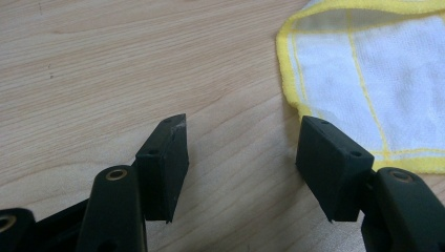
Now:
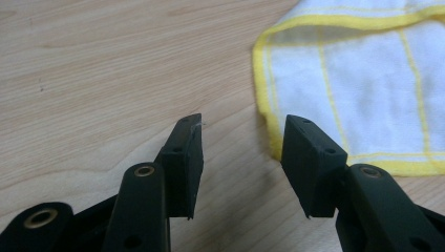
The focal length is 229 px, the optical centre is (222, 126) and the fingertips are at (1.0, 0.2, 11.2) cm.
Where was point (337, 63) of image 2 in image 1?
[370, 51]
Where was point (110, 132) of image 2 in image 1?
[125, 123]
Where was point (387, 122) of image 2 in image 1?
[430, 115]
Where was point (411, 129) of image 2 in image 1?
out of view
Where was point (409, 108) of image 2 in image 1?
out of view
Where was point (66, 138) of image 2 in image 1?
[78, 128]
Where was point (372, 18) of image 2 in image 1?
[411, 1]
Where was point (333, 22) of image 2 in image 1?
[368, 5]
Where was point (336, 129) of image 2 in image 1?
[372, 122]
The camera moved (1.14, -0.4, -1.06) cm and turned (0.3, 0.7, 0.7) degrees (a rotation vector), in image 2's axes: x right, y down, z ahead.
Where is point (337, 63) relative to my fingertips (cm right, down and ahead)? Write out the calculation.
Same point in image 1: (370, 51)
Lens distortion: small
Corrected for the turn = (370, 51) rotated by (-0.3, -0.7, -0.7) degrees = (365, 51)
Parallax in x = 365 - 337 = 28 px
Pixels from centre = 365 - 222 = 143 px
Depth = (focal length * move right - pixels from centre * move ahead) / parallax = (229 * 1.14 - 143 * (-1.06)) / 28 = (261.06 - (-151.58)) / 28 = 412.64 / 28 = 14.7 cm
Right of the camera = (x - centre x) * depth / focal length = (337 - 222) * 14.7 / 229 = 7.4 cm
Down from the camera = (y - centre y) * depth / focal length = (63 - 126) * 14.7 / 229 = -4.0 cm
From the fingertips = (right, down, depth) - fingertips = (7.4, -4.0, 14.7) - (1.0, 0.2, 11.2) = (6.4, -4.2, 3.5) cm
If I closed now, would that point be between the fingertips? no
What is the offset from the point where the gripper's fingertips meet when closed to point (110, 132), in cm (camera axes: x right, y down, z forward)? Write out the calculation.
Same point in image 1: (125, 123)
Lens distortion: small
Corrected for the turn = (125, 123) rotated by (-0.3, -0.7, -0.7) degrees = (122, 125)
Parallax in x = 122 - 110 = 12 px
Pixels from centre = 122 - 222 = -100 px
Depth = (focal length * move right - pixels from centre * move ahead) / parallax = (229 * 1.14 - (-100) * (-1.06)) / 12 = (261.06 - 106) / 12 = 155.06 / 12 = 12.9 cm
Right of the camera = (x - centre x) * depth / focal length = (110 - 222) * 12.9 / 229 = -6.3 cm
Down from the camera = (y - centre y) * depth / focal length = (132 - 126) * 12.9 / 229 = 0.3 cm
From the fingertips = (right, down, depth) - fingertips = (-6.3, 0.3, 12.9) - (1.0, 0.2, 11.2) = (-7.3, 0.1, 1.7) cm
If I closed now, would that point be between the fingertips? no
